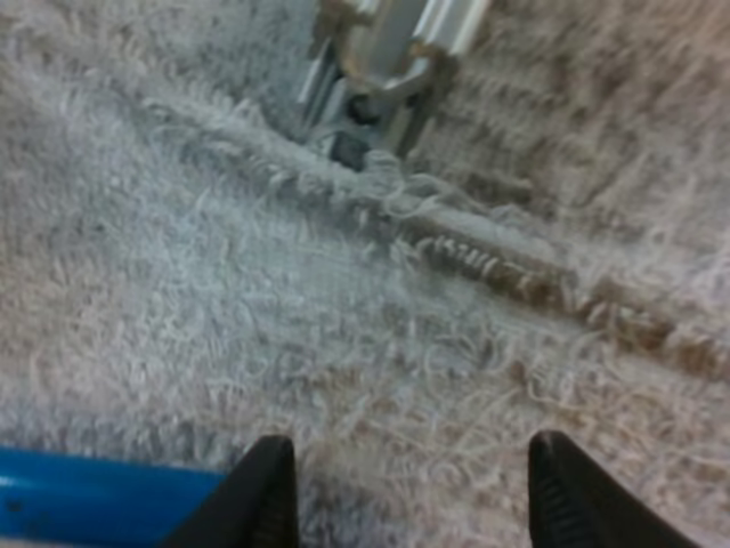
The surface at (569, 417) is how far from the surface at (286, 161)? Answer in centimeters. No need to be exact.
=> 8 centimeters
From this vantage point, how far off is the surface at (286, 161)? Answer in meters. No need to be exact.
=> 0.13 meters
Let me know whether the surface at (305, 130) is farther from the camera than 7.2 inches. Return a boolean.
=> false
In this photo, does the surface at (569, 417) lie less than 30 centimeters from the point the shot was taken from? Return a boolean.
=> true
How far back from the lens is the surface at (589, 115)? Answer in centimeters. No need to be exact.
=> 13 centimeters
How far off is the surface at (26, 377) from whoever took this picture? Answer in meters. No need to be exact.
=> 0.14 meters
